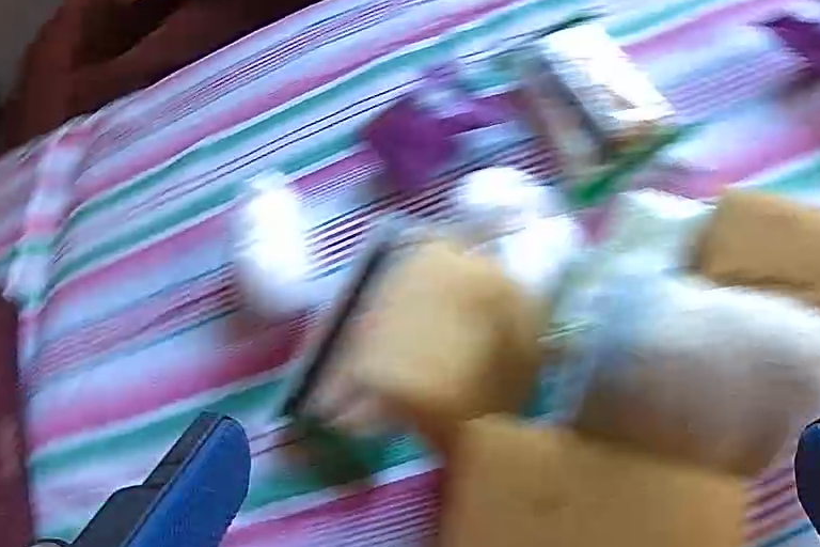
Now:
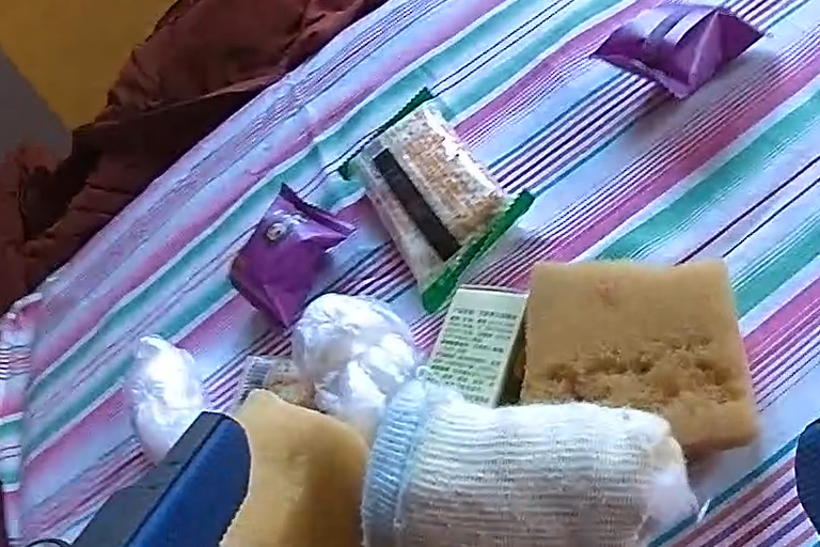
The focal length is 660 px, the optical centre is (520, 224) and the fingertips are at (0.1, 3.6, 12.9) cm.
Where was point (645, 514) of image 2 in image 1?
[818, 400]
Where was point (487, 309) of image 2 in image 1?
[657, 211]
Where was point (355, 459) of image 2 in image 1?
[531, 320]
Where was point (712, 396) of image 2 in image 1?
out of view
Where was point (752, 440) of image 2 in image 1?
out of view
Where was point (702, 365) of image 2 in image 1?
out of view
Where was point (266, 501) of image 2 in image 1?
[445, 343]
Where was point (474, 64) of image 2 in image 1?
[631, 1]
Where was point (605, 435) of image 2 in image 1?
[803, 323]
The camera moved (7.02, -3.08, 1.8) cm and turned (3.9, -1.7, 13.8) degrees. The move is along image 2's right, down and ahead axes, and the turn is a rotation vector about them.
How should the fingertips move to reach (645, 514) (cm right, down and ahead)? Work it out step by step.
Same point in image 1: (818, 400)
Lens distortion: too large to triangulate
Depth ~ 14.1 cm
Right of the camera ~ 2.9 cm
Down from the camera ~ 6.8 cm
Offset = (right, down, depth) - fingertips = (2.9, 6.8, 14.1) - (0.1, 3.6, 12.9) = (2.8, 3.2, 1.2) cm
Between the fingers? no
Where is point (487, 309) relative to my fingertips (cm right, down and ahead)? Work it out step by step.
Same point in image 1: (657, 211)
Lens distortion: small
Without the rotation = (657, 211) rotated by (-3.9, 1.7, -13.8) degrees = (676, 221)
Disparity in x = 676 - 487 = 189 px
Pixels from centre = 676 - 520 = 156 px
Depth = (focal length * move right - pixels from centre * move ahead) / disparity = (660 * 7.02 - 156 * 1.8) / 189 = (4633.2 - 280.8) / 189 = 4352.4 / 189 = 23.0 cm
Right of the camera = (x - centre x) * depth / focal length = (487 - 520) * 23.0 / 660 = -1.1 cm
Down from the camera = (y - centre y) * depth / focal length = (309 - 224) * 23.0 / 660 = 3.0 cm
Offset = (right, down, depth) - fingertips = (-1.1, 3.0, 23.0) - (0.1, 3.6, 12.9) = (-1.2, -0.6, 10.1) cm
Between the fingers? no
